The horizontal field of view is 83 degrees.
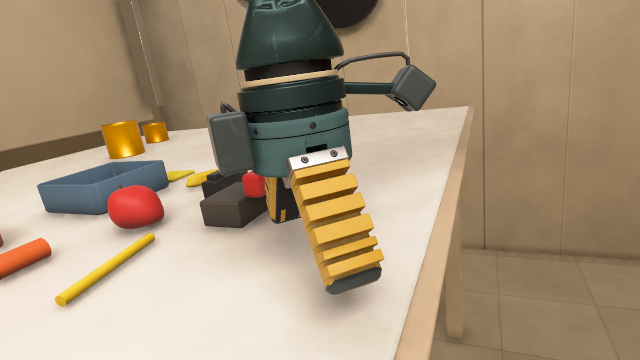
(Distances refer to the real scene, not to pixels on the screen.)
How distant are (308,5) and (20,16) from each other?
166.6 centimetres

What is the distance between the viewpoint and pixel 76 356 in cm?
22.2

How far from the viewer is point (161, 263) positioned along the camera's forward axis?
1.082 ft

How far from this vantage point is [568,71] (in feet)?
4.51

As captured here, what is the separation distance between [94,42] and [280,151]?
1.78 meters

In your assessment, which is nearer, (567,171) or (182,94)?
(567,171)

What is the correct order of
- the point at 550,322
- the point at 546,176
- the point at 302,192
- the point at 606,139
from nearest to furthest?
the point at 302,192 → the point at 550,322 → the point at 606,139 → the point at 546,176

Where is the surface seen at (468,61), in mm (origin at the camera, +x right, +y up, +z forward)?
(612, 488, 1497)

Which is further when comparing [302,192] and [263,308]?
[263,308]

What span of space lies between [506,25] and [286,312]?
1548mm

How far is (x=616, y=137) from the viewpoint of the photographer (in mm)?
1380

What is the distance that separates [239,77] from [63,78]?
2.576 feet

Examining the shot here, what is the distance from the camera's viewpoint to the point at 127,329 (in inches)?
9.51

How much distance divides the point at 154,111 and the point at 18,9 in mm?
880

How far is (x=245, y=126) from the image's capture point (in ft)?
0.71

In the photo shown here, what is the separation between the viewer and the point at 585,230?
59.82 inches

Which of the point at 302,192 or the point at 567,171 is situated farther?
the point at 567,171

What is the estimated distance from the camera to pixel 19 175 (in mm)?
928

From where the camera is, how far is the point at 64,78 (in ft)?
4.85

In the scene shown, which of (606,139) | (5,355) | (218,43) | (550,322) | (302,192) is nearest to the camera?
(302,192)

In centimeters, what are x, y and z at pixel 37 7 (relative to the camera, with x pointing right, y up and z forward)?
(-108.2, 66.1, 139.2)

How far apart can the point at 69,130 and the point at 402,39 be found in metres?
1.45

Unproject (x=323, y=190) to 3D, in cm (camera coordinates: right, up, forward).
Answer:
(0.2, -0.6, 20.8)
